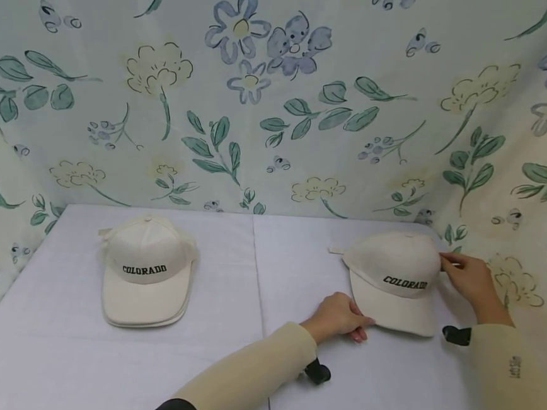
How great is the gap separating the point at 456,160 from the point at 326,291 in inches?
17.89

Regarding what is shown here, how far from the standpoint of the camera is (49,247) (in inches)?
24.02

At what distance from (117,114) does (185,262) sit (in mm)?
360

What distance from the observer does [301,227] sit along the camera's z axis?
82.3 cm

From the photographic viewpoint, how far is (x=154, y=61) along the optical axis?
0.477m

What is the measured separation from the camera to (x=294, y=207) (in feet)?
2.673

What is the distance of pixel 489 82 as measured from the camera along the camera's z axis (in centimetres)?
60.8

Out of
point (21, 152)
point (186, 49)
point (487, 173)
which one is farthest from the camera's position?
point (487, 173)

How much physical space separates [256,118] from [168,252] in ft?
1.132

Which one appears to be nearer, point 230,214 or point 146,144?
point 146,144

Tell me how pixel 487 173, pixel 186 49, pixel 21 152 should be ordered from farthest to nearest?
pixel 487 173
pixel 21 152
pixel 186 49

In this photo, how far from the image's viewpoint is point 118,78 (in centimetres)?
49.0

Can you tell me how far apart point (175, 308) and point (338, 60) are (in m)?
0.583

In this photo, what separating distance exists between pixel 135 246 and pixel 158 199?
9.98 inches

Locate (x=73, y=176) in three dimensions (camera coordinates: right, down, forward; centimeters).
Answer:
(-48.6, -7.7, 65.0)

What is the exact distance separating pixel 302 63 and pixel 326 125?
15.3 centimetres

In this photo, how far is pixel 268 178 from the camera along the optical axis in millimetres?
728

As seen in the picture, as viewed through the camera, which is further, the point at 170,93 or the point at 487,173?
the point at 487,173

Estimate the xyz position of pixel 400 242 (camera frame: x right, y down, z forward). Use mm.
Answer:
(263, 87, 685)

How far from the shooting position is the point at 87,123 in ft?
1.782

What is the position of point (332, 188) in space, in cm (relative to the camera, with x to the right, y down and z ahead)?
(14.1, -4.7, 77.3)

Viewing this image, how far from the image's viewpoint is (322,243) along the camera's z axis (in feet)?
2.575

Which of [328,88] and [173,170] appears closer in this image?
[328,88]
